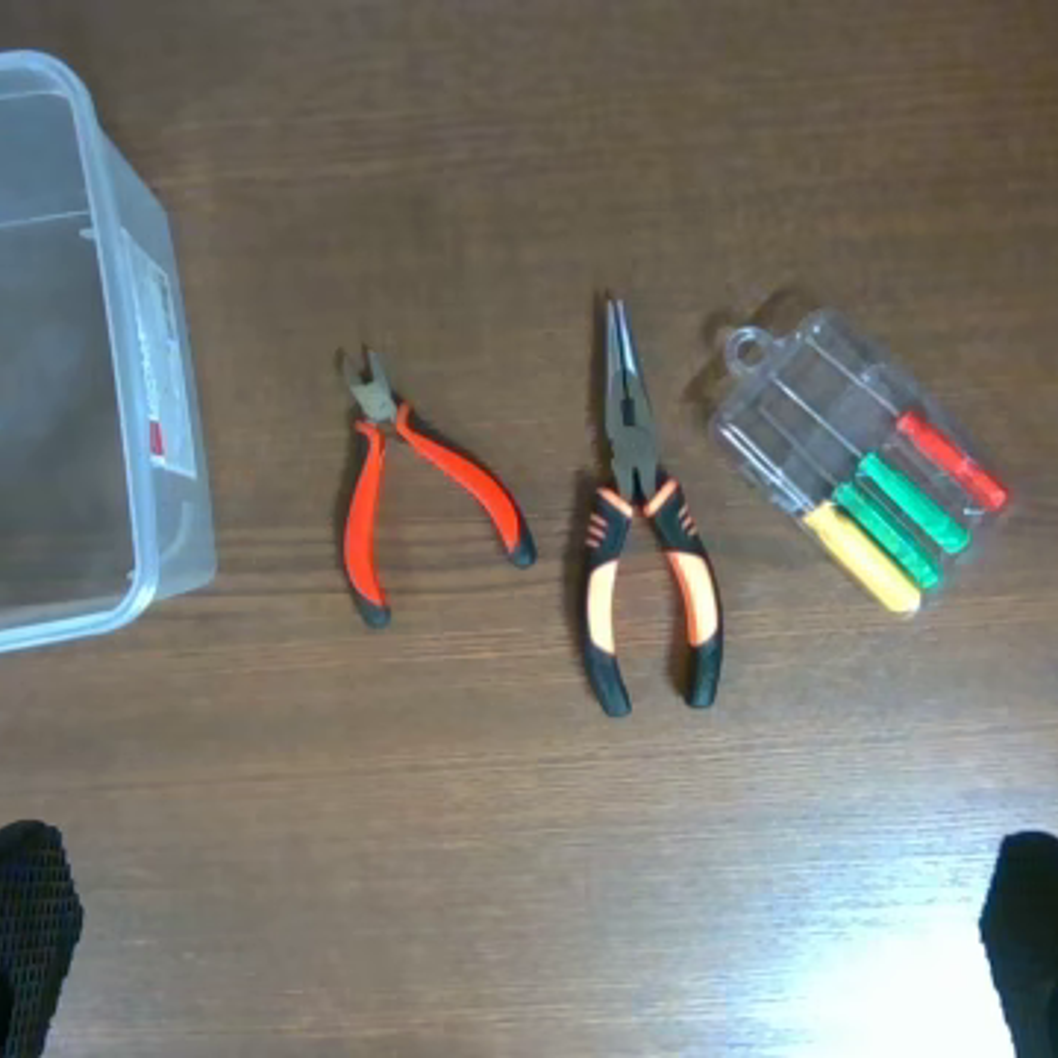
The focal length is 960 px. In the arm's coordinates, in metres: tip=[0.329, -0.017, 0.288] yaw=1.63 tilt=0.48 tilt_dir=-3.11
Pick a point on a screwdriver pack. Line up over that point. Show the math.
Screwdriver pack: at (836, 436)
Where the gripper would land: (524, 646)
Gap right in the picture ~ 0.127 m
Gap up in the picture ~ 0.087 m
Picture right, in the arm's axes = (cos(yaw), sin(yaw)) = (cos(1.63), sin(1.63)) = (-0.059, 0.998)
Picture up, in the arm's axes = (-sin(yaw), cos(yaw)) = (-0.998, -0.059)
Move = gap right * picture right + gap up * picture up = 0.127 * (-0.059, 0.998) + 0.087 * (-0.998, -0.059) = (-0.094, 0.122) m
Target = tip + move = (0.329, -0.017) + (-0.094, 0.122) = (0.235, 0.105) m
Distance to move = sqrt((-0.094)**2 + 0.122**2) = 0.154 m
Lined up already (within 0.02 m)? 0.154 >= 0.02, so no
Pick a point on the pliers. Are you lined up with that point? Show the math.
Pliers: at (383, 412)
Where the gripper would land: (524, 646)
Gap right in the picture ~ -0.058 m
Gap up in the picture ~ 0.096 m
Picture right, in the arm's axes = (cos(yaw), sin(yaw)) = (cos(1.63), sin(1.63)) = (-0.059, 0.998)
Picture up, in the arm's axes = (-sin(yaw), cos(yaw)) = (-0.998, -0.059)
Move = gap right * picture right + gap up * picture up = -0.058 * (-0.059, 0.998) + 0.096 * (-0.998, -0.059) = (-0.092, -0.064) m
Target = tip + move = (0.329, -0.017) + (-0.092, -0.064) = (0.237, -0.081) m
Distance to move = sqrt((-0.092)**2 + (-0.064)**2) = 0.112 m
Lined up (within 0.02 m)? 0.112 >= 0.02, so no
